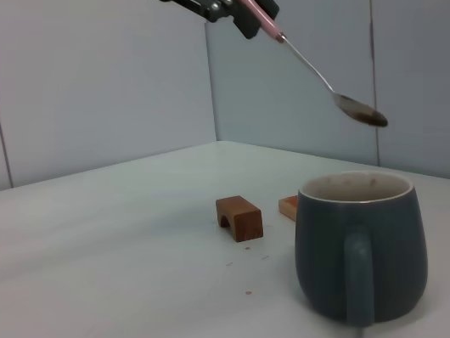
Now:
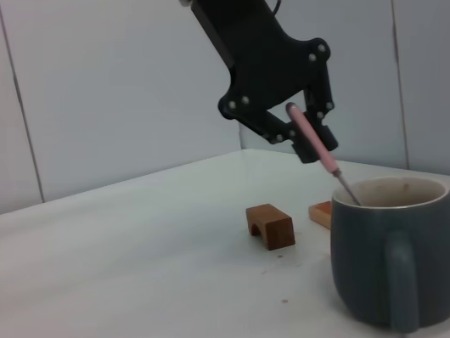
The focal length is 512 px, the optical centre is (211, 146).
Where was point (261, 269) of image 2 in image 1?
[227, 261]
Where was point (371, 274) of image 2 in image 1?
[332, 268]
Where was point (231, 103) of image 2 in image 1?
moved
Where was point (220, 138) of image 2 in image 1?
[196, 129]
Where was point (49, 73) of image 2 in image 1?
[23, 56]
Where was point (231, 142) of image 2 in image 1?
[208, 133]
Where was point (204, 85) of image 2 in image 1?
[181, 75]
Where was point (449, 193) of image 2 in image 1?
[413, 189]
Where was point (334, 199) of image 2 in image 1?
[300, 192]
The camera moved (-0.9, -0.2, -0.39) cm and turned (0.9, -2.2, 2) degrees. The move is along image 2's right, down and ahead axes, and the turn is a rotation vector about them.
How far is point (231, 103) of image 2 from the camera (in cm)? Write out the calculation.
In image 1: it moved, so can't triangulate
Depth ≈ 38.4 cm
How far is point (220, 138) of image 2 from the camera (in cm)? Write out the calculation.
In image 1: (196, 129)
Lens distortion: small
Corrected for the turn = (196, 129) rotated by (-0.9, 2.2, -2) degrees = (215, 137)
Disparity in x = 215 - 220 = -5 px, too small to triangulate
Depth ≈ 104.5 cm
